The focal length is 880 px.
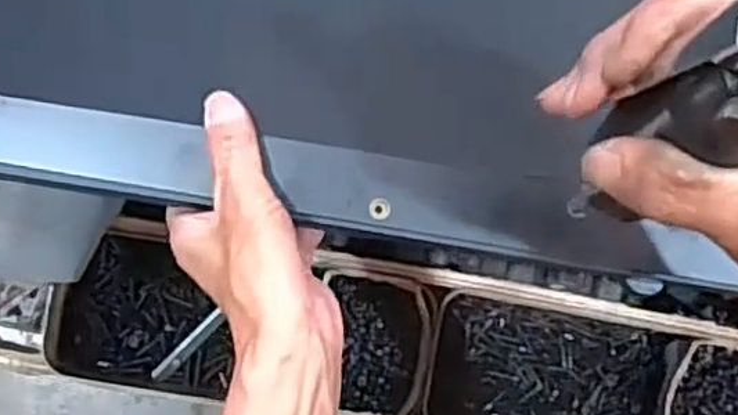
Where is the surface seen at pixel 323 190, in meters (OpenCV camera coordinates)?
(-0.025, -0.009, 0.477)

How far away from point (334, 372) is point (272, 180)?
0.357 feet

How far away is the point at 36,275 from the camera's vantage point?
20.48 inches

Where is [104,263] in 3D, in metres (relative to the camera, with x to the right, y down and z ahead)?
(-0.228, 0.049, 0.754)

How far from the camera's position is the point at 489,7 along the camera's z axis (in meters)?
0.561

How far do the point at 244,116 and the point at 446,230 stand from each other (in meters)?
0.124

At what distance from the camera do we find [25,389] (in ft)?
4.224

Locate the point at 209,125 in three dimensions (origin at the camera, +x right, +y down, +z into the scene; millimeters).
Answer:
(-83, -43, 461)

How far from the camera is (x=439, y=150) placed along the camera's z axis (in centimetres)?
56.5

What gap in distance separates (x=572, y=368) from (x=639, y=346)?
63 millimetres

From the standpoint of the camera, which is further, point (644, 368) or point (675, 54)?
point (644, 368)

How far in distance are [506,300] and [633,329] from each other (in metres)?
0.128

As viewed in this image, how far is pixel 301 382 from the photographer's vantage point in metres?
0.417

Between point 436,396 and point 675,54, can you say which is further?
point 436,396

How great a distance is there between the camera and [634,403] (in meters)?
0.778

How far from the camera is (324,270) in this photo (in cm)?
74.1

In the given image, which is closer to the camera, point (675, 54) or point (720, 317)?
point (675, 54)

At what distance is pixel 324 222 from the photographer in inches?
18.76

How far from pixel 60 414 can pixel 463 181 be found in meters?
1.016

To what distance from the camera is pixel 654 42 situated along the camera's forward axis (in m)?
0.292

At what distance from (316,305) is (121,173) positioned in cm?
13.0
